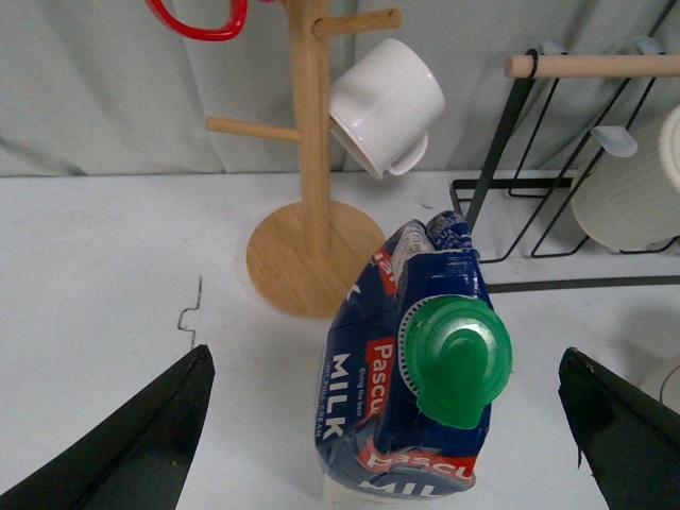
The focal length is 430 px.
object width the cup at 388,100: 7.3 cm.
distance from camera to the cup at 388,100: 26.5 cm.
